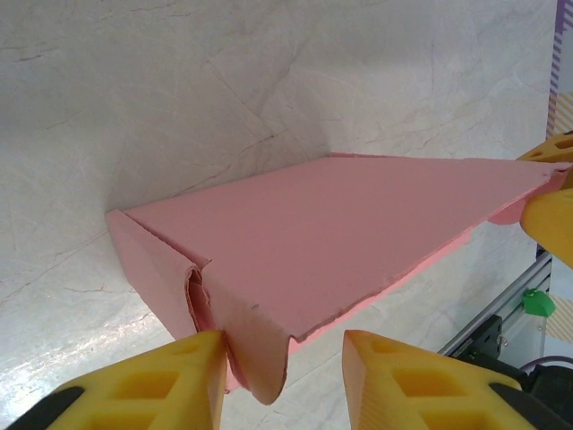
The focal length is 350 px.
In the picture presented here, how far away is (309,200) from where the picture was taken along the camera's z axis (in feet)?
0.492

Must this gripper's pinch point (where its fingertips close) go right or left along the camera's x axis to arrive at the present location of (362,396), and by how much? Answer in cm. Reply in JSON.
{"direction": "right", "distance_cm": 1.7}

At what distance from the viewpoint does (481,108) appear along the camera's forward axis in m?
0.377

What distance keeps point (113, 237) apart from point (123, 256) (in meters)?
0.011

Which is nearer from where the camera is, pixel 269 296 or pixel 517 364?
pixel 269 296

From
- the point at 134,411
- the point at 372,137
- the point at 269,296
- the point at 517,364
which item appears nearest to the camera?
the point at 134,411

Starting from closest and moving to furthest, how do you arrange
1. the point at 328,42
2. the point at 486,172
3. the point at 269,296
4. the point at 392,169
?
1. the point at 269,296
2. the point at 486,172
3. the point at 392,169
4. the point at 328,42

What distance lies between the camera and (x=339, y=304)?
7.6 centimetres

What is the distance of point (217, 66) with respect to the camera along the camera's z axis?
0.193 metres

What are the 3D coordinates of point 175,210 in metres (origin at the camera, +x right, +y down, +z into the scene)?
(-0.049, -0.002, 0.161)

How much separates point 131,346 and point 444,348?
369 mm

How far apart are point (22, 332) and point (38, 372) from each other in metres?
0.022

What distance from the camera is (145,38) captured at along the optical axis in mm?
169

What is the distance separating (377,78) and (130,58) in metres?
0.183

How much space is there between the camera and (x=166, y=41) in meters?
0.175

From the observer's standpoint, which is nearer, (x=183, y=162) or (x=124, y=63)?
(x=124, y=63)

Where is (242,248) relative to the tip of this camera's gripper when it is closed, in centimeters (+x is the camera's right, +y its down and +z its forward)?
(-1.3, -2.5, 1.7)

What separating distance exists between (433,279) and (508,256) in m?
0.201

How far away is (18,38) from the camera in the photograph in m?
0.141

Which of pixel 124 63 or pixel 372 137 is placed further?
pixel 372 137

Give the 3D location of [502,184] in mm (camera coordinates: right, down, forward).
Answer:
(85, -12, 134)

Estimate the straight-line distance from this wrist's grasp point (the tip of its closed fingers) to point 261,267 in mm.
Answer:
22

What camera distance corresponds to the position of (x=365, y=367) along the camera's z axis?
0.234 ft

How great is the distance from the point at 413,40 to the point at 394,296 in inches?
8.93

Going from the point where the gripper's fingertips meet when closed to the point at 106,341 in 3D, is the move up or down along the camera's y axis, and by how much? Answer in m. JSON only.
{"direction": "down", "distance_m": 0.030}

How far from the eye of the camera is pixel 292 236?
113 mm

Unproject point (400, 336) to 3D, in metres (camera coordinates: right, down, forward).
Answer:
(0.121, 0.122, 0.354)
